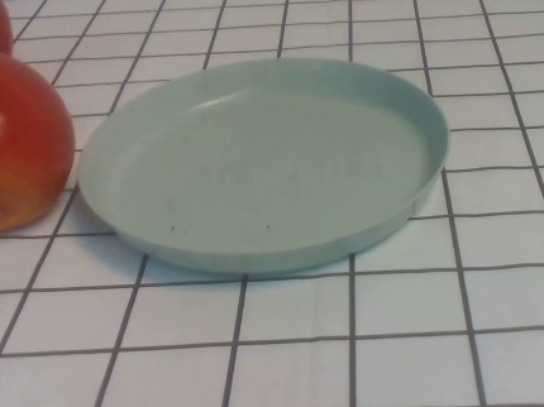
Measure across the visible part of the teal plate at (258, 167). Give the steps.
True span ≈ 18.8 cm
Edges: (79, 174), (443, 160)
Apparent span = √((443 − 79)² + (174 − 160)²) = 364 px
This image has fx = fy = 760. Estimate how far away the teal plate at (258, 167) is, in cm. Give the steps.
Depth = focal length × true span ÷ apparent span = 760 × 18.8 ÷ 364 = 39.3 cm
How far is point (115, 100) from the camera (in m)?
0.488
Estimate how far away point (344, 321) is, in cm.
33.6
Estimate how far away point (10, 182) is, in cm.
35.8
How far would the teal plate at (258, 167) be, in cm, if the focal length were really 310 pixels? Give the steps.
Depth = focal length × true span ÷ apparent span = 310 × 18.8 ÷ 364 = 16.0 cm
